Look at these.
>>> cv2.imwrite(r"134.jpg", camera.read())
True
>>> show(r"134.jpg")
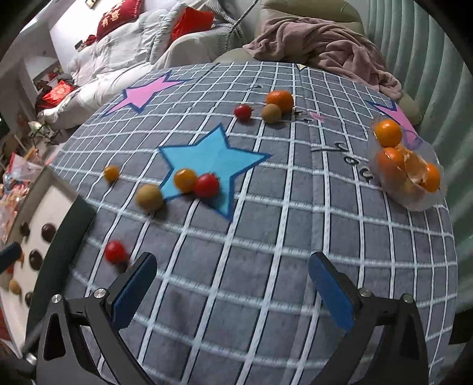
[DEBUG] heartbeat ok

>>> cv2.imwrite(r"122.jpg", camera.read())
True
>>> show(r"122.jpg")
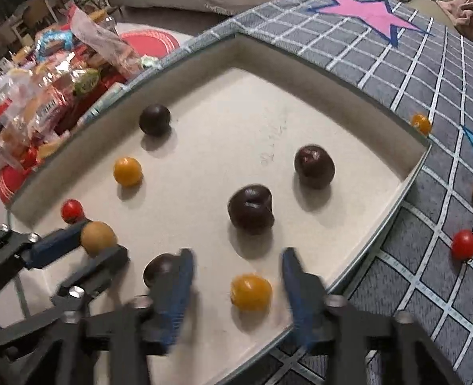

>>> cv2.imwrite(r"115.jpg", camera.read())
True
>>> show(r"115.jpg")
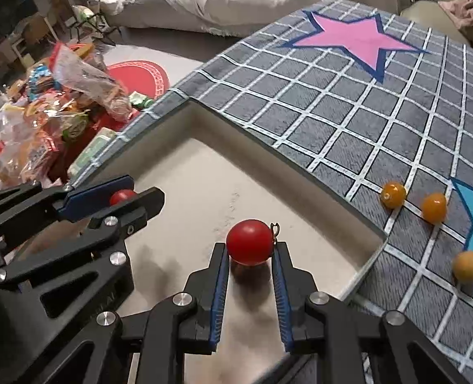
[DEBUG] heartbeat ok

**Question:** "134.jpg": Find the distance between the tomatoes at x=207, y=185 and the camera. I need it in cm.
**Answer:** 15.3 centimetres or so.

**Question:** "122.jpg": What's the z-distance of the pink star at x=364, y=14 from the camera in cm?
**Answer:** Approximately 28.2 centimetres.

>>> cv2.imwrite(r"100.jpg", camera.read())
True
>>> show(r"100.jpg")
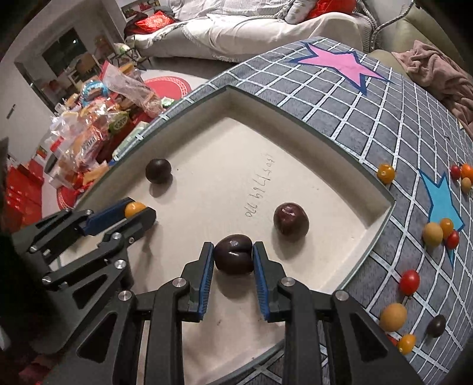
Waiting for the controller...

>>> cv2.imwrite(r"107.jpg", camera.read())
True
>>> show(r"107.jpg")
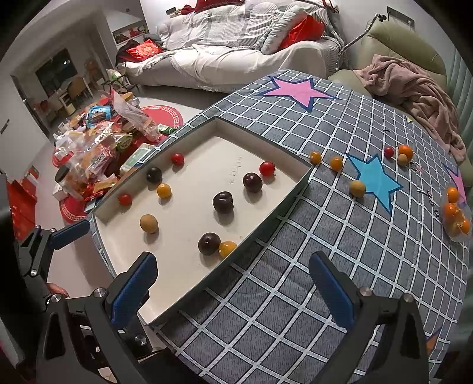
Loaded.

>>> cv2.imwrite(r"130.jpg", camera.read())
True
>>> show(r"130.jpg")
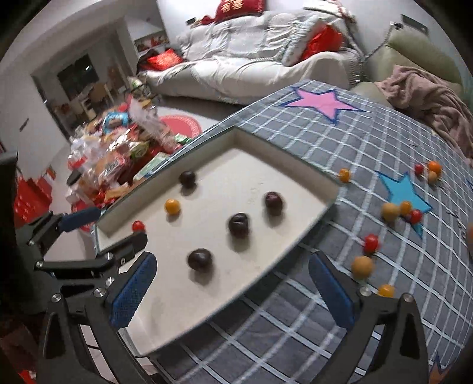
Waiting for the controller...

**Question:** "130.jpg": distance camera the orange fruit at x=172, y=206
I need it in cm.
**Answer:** It's about 23.1 centimetres away.

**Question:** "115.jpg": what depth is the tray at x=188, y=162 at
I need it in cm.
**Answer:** That's 22.8 centimetres.

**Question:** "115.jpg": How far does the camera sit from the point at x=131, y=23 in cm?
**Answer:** Somewhere near 171.4 centimetres.

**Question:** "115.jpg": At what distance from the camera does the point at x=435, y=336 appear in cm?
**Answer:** Roughly 11.3 centimetres.

